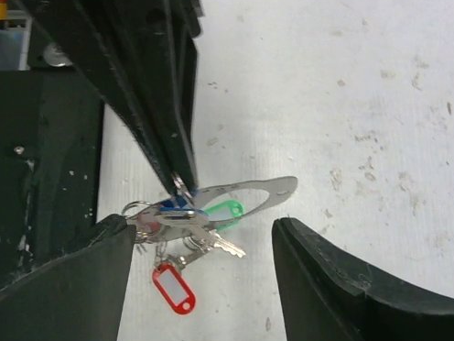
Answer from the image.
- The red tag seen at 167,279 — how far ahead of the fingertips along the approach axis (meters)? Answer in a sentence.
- The forward distance from the fingertips along the gripper's pointing direction to the red tag seen at 167,279 is 0.078 meters.
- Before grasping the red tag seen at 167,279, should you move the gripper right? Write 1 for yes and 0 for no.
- 0
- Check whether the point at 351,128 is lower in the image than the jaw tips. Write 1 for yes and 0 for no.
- 0.
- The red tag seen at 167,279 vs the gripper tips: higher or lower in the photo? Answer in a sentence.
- The red tag seen at 167,279 is lower in the photo.
